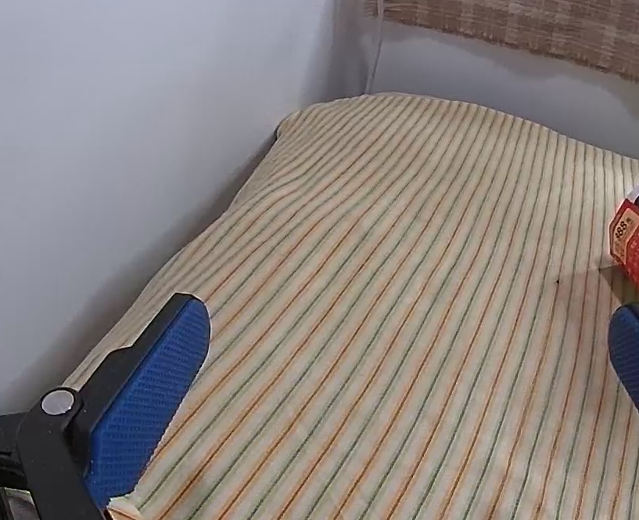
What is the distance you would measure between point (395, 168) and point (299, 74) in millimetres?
165

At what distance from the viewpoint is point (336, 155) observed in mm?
361

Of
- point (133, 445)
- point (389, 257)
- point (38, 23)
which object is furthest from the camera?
point (389, 257)

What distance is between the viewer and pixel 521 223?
0.996 ft

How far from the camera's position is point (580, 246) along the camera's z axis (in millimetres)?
288

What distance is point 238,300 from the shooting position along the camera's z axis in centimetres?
25.3

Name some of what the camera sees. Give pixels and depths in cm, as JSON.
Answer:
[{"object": "striped cloth", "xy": [403, 297], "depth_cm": 25.6}]

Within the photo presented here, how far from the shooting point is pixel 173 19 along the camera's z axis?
27.7 cm

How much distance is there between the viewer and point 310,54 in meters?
0.445

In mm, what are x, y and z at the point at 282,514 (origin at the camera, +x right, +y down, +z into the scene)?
(-18, 102, 172)

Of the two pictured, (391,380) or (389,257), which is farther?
(389,257)

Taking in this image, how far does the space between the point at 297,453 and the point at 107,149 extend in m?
0.207

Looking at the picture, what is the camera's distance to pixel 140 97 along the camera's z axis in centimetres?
28.2

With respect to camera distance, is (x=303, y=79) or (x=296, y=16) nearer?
(x=296, y=16)

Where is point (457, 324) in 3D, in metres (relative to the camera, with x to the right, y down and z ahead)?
(0.070, 0.035, 0.243)

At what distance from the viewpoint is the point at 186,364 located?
0.345 feet

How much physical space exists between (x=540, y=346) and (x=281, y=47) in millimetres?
327

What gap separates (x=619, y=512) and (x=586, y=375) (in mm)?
77
